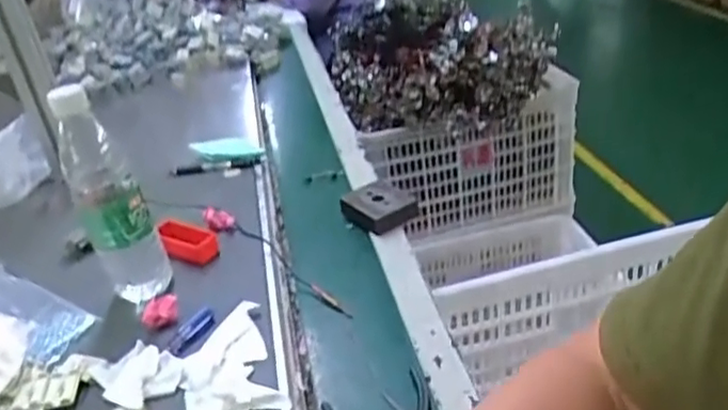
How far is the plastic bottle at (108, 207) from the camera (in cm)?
62.6
